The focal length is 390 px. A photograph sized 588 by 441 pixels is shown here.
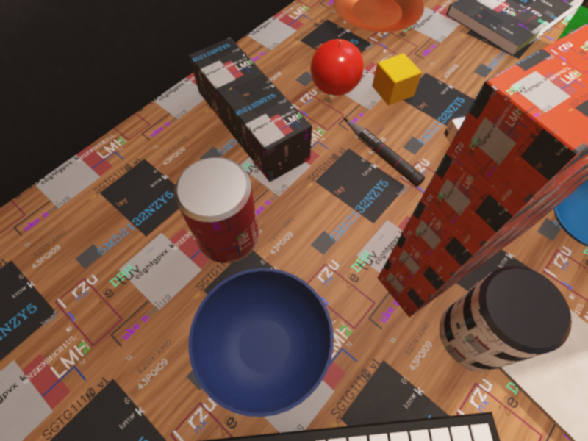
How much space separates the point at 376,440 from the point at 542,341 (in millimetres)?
167

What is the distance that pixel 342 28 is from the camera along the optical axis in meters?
0.66

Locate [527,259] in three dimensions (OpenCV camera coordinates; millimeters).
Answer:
(274, 45, 460)

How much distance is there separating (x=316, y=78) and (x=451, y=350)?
0.39 meters

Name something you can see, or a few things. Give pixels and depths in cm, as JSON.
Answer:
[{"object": "can", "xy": [506, 320], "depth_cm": 31.7}, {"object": "cube", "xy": [396, 79], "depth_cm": 53.7}, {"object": "marker", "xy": [387, 154], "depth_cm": 51.3}, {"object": "box", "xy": [497, 172], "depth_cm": 21.8}]

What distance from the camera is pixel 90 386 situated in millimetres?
395

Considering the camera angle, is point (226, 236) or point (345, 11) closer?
point (226, 236)

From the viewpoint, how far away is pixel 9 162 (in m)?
0.65

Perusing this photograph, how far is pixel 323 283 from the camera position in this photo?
44.6 cm

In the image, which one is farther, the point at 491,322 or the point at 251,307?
the point at 251,307

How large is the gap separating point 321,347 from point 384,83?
37.8 centimetres

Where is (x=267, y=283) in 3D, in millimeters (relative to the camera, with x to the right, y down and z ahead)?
(-28, 66, 414)

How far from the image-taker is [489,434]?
0.36 m

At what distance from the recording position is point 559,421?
0.37 meters

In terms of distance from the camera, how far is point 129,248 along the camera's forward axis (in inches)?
18.35

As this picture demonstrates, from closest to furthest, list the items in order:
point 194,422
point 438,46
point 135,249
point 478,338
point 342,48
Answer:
1. point 478,338
2. point 194,422
3. point 135,249
4. point 342,48
5. point 438,46

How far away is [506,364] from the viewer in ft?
1.16

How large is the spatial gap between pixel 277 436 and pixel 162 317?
172mm
